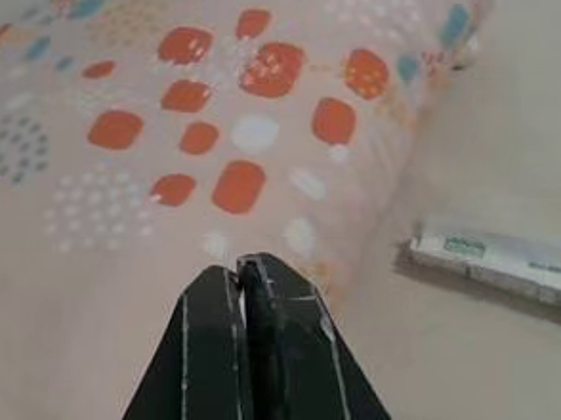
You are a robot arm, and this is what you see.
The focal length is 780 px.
What depth would a depth sensor at the camera report for the small white tube at (550,285)? Answer in a sentence.
The depth of the small white tube at (550,285) is 45.9 cm.
Can you measure the spot at (437,272) to the spot at (260,174)? Answer in a sentence.
Measured in 3D, the distance from the spot at (437,272) to the spot at (260,174) is 14.9 cm.
Please tell me the depth of the spot at (260,174) as seen from the camera. Answer in a sentence.
In camera coordinates, the spot at (260,174) has a depth of 41.3 cm.
From the camera, how far is the spot at (481,2)? Answer in a sentence.
The range from the camera to the spot at (481,2) is 58.0 cm.
